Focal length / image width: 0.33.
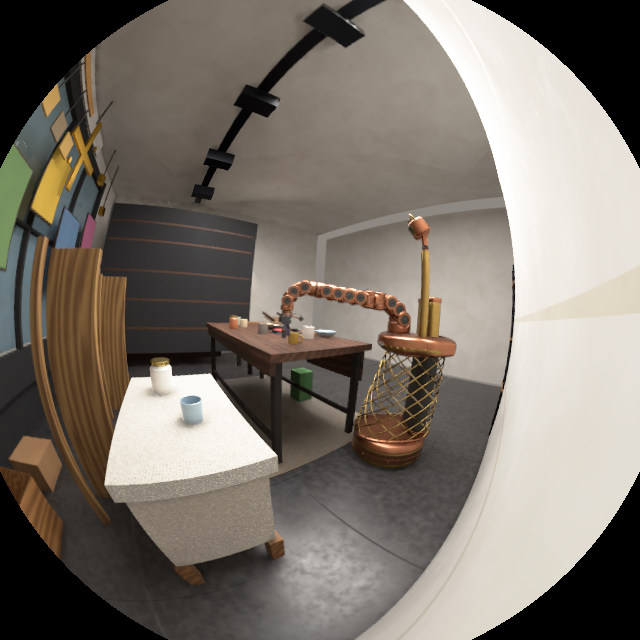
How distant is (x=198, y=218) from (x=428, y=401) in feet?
12.586

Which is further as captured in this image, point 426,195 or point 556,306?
point 426,195

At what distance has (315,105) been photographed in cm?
134.2

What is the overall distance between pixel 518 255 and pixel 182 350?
3.994 metres

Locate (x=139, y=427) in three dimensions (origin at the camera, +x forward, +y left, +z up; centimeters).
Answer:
(42.2, 54.7, -32.6)

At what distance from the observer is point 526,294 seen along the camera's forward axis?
1.843 feet

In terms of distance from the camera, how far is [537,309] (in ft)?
1.136

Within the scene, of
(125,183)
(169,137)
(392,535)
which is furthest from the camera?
(125,183)

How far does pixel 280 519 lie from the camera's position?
2.359ft

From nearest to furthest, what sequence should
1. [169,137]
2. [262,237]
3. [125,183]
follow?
[169,137] → [125,183] → [262,237]

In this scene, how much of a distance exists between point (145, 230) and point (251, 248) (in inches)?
74.83

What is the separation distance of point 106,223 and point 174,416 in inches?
173.33

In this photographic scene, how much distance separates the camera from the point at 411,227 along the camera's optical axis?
112.7 cm

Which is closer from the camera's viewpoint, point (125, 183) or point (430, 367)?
point (430, 367)

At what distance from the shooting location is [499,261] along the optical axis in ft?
8.580

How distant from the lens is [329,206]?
3775 mm

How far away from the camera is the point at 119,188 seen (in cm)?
206.7

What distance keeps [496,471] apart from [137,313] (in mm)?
3836

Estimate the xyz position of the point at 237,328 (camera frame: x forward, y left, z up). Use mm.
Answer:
(2003, 816, -84)

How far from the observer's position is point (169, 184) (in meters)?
2.490

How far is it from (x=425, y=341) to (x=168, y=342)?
11.022 ft

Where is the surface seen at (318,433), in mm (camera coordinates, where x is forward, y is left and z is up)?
(1611, 13, -949)
